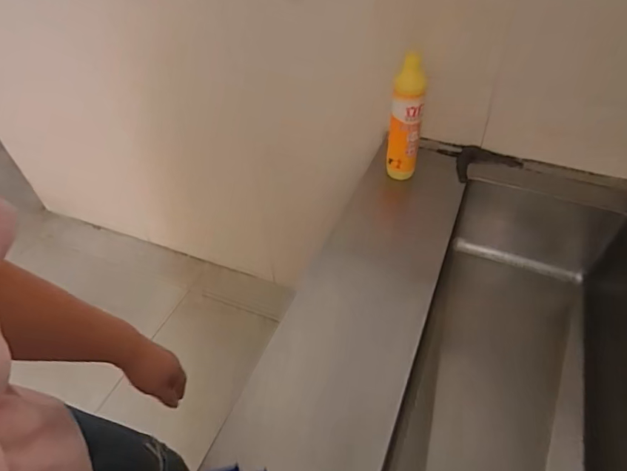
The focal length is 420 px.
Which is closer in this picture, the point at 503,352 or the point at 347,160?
the point at 503,352

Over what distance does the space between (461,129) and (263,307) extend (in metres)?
0.925

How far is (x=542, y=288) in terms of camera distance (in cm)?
93.6

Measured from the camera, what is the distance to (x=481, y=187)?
837mm

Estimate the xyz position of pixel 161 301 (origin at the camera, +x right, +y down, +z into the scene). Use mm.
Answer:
(-578, 248, 1618)

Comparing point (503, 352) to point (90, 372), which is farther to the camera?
point (90, 372)

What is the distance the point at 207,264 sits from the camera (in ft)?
5.481

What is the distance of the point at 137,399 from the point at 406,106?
111.5 centimetres

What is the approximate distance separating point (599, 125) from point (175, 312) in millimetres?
1392

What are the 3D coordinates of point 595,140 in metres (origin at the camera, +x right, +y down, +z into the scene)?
(0.531, -0.179, 0.782)

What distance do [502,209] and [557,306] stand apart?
0.859 feet

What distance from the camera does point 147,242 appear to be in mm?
1805

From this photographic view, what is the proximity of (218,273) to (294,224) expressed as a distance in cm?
36.1

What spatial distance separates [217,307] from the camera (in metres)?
1.552

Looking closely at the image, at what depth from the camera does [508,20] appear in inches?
28.11

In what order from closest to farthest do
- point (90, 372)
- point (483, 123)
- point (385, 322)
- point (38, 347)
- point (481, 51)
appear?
point (38, 347), point (385, 322), point (481, 51), point (483, 123), point (90, 372)

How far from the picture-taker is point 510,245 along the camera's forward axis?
2.948 feet

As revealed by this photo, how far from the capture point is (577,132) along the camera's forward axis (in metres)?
0.793

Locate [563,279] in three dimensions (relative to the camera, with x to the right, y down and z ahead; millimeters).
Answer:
(535, 94, 896)

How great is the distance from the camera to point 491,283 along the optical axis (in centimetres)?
101.4

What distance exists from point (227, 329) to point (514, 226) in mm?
1008

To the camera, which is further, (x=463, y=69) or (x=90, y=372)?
(x=90, y=372)

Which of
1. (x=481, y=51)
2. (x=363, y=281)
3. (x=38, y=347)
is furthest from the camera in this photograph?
(x=481, y=51)
